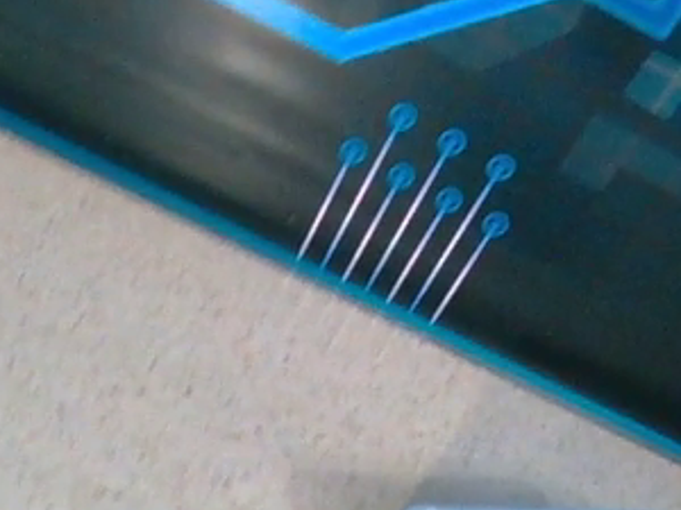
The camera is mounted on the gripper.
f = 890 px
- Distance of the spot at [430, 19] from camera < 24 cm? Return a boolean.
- False
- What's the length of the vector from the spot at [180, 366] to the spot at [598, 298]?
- 32.0 cm.
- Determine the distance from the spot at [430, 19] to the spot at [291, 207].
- 17.6 cm.
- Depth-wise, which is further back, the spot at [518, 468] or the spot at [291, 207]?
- The spot at [291, 207].
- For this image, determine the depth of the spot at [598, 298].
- 66.1 cm.
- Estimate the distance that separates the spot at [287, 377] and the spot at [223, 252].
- 11.5 cm.
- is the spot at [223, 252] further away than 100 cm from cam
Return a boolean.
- False
